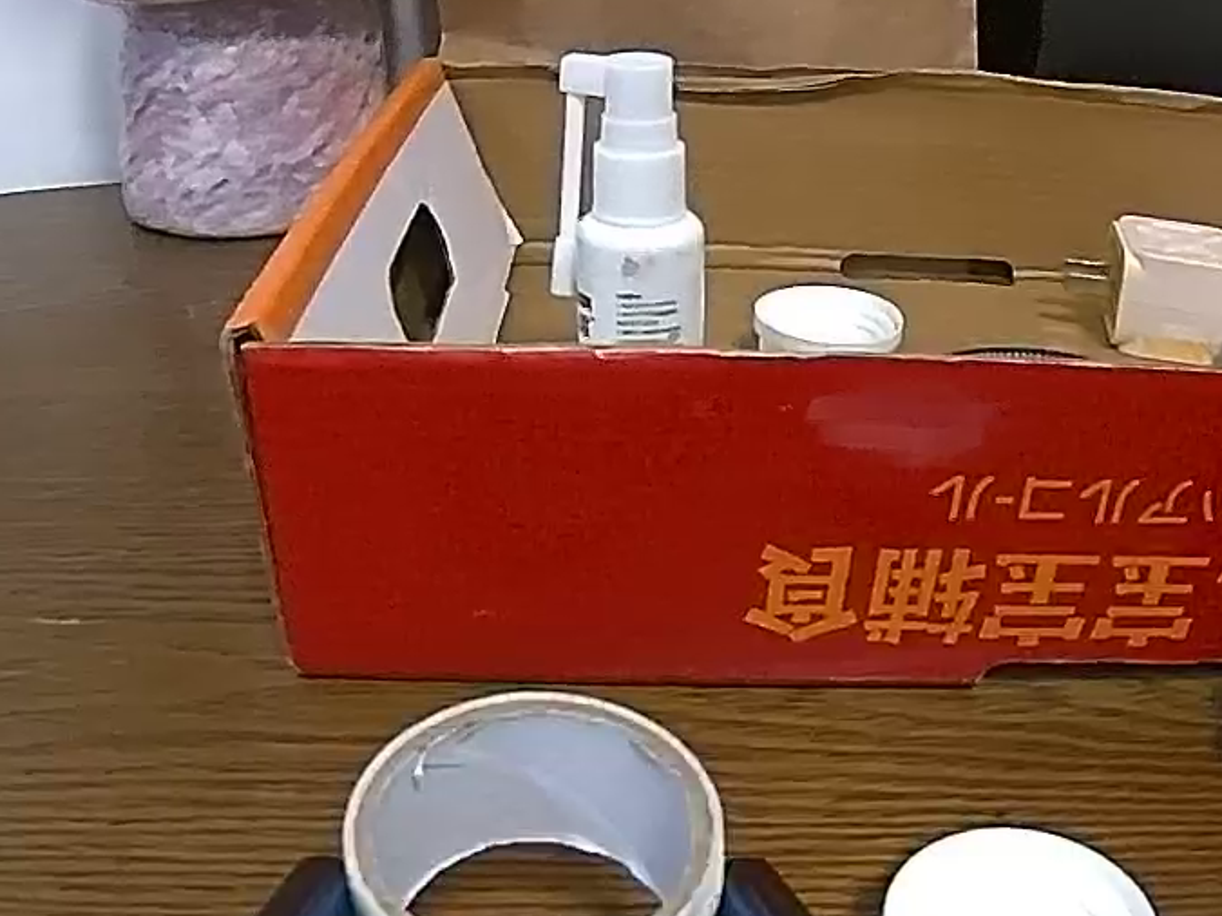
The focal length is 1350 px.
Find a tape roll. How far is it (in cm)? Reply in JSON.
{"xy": [531, 768], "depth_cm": 16.7}
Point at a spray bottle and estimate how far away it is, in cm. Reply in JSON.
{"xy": [632, 261], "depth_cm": 28.9}
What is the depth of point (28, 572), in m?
0.298
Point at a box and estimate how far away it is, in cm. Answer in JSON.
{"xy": [491, 498], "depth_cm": 23.2}
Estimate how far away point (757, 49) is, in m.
0.466
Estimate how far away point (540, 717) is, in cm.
16.4
